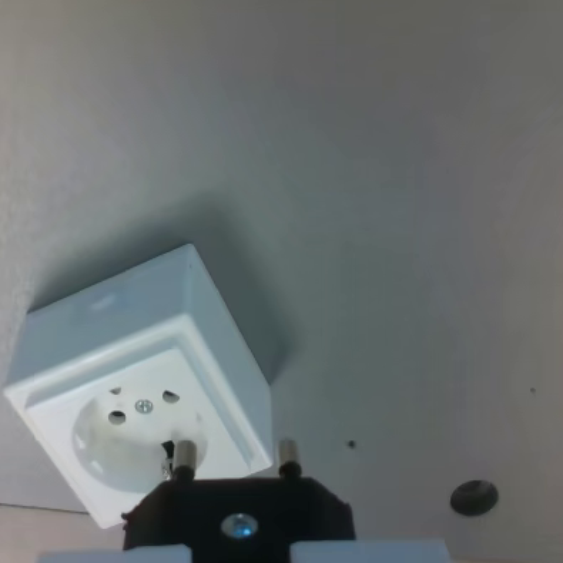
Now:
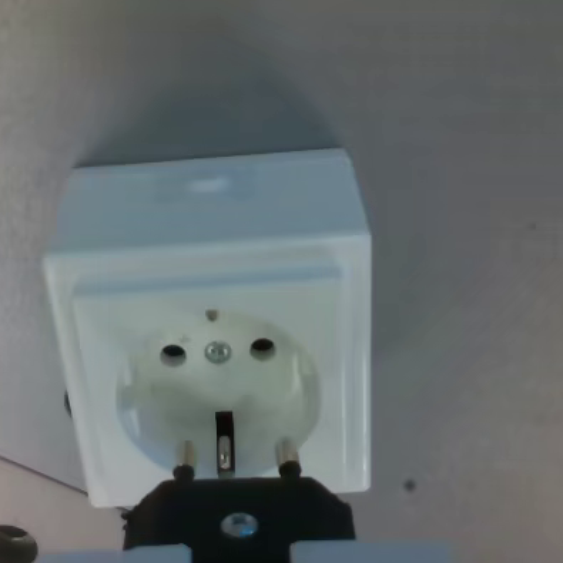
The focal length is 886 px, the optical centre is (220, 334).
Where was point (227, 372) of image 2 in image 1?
[156, 417]
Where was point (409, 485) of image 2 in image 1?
[351, 444]
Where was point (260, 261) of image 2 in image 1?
[129, 350]
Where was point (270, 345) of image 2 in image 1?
[171, 393]
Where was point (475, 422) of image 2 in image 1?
[372, 388]
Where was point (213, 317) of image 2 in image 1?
[117, 391]
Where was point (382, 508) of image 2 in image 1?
[337, 467]
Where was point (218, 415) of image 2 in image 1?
[164, 445]
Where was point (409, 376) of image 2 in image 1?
[309, 372]
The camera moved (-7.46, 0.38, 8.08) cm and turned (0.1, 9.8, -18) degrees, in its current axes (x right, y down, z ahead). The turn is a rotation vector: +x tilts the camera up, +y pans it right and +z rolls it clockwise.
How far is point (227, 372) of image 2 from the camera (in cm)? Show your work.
Same point in image 1: (156, 417)
Lens distortion: small
Without the rotation = (156, 417) rotated by (-0.1, -9.8, 18) degrees = (-21, 372)
Parallax in x = -21 - 227 = -248 px
Pixels from centre = -21 - 220 = -241 px
Depth = (focal length * move right - pixels from centre * move ahead) / parallax = (886 * (-7.46) - (-241) * 8.08) / (-248) = (-6609.56 - (-1947.28)) / (-248) = -4662.28 / (-248) = 18.8 cm
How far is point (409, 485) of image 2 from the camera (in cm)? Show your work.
Same point in image 1: (351, 444)
Lens distortion: small
Without the rotation = (351, 444) rotated by (-0.1, -9.8, 18) degrees = (161, 456)
Parallax in x = 161 - 409 = -248 px
Pixels from centre = 161 - 220 = -59 px
Depth = (focal length * move right - pixels from centre * move ahead) / parallax = (886 * (-7.46) - (-59) * 8.08) / (-248) = (-6609.56 - (-476.72)) / (-248) = -6132.84 / (-248) = 24.7 cm
